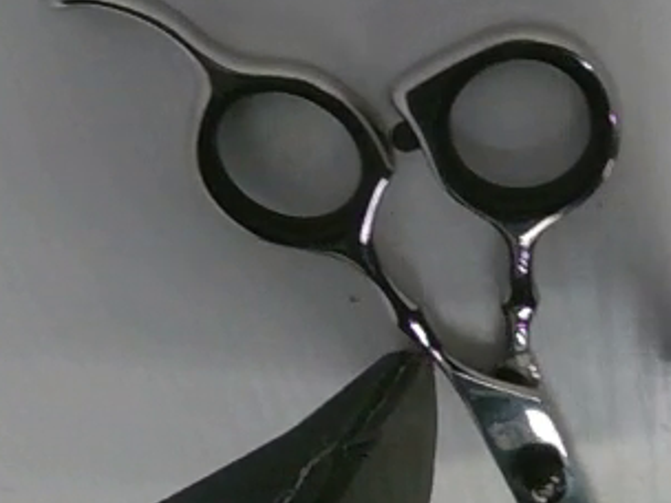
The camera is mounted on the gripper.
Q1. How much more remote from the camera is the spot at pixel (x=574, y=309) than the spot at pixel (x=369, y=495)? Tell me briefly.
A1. The spot at pixel (x=574, y=309) is farther by 4.4 centimeters.

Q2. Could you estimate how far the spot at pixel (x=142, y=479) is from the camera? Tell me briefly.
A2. Somewhere near 18.0 centimeters.

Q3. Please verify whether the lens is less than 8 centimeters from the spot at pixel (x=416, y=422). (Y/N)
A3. N.

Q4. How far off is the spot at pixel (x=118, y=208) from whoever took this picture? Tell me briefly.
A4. Estimated at 14.8 centimeters.

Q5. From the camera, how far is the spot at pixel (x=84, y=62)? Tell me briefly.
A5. 13.5 centimeters or so.

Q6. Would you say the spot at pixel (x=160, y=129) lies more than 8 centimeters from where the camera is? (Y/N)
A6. Y.

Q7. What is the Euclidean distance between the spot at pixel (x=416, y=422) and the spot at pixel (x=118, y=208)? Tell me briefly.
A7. 5.4 centimeters

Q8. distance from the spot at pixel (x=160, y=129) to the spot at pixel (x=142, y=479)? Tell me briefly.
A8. My estimate is 7.2 centimeters.

